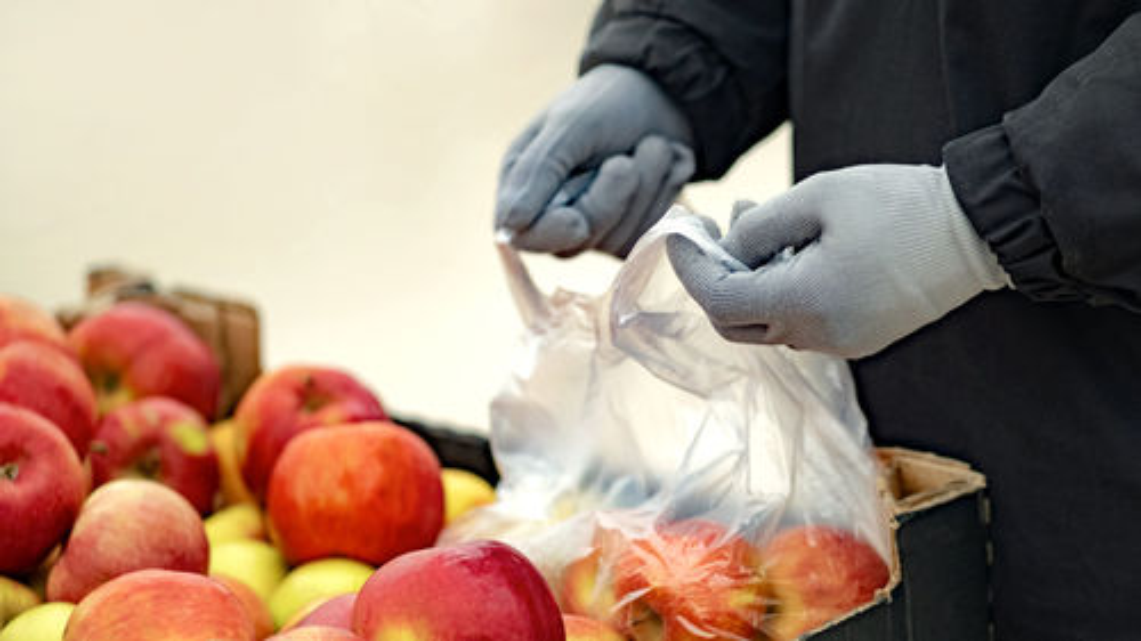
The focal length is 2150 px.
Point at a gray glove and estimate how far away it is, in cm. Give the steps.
Position in the image: (843, 261)
Edges: (685, 288), (982, 240)
Size in the image = √((982 - 685)² + (288 - 240)²) = 301 px
Real size ≈ 14.6 cm
Depth = focal length × real size / size in the image = 2150 × 14.6 / 301 = 104.3 cm
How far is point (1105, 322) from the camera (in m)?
1.13
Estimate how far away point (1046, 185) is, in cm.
99.8
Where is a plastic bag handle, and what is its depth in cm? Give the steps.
Position in the image: (521, 284)
Edges: (498, 231), (541, 325)
Size in the image = √((541 - 498)² + (325 - 231)²) = 103 px
Real size ≈ 6.1 cm
Depth = focal length × real size / size in the image = 2150 × 6.1 / 103 = 127.3 cm
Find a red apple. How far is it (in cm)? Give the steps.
Position in the image: (160, 610)
Edges: (71, 614), (243, 610)
Size in the image = √((243 - 71)² + (614 - 610)²) = 172 px
Real size ≈ 8.2 cm
Depth = focal length × real size / size in the image = 2150 × 8.2 / 172 = 102.5 cm
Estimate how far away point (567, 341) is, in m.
1.25
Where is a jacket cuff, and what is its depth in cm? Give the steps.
Position in the image: (1007, 213)
Edges: (964, 138), (1057, 299)
Size in the image = √((1057 - 964)² + (299 - 138)²) = 186 px
Real size ≈ 8.9 cm
Depth = focal length × real size / size in the image = 2150 × 8.9 / 186 = 102.9 cm
